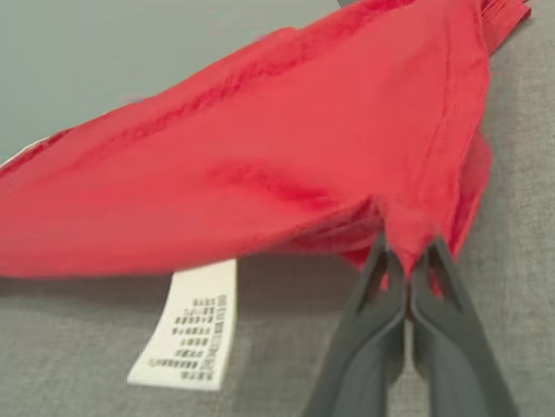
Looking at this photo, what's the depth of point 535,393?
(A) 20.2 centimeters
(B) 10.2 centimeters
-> (B)
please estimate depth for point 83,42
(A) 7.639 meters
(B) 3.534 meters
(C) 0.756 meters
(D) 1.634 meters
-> (C)
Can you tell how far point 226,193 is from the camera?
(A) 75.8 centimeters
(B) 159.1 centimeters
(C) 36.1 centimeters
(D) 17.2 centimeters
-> (D)
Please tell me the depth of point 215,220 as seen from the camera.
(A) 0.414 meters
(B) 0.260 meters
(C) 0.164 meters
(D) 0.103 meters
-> (C)
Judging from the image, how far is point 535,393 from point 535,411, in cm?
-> 0.4 centimeters
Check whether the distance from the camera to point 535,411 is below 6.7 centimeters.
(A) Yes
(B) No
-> (B)
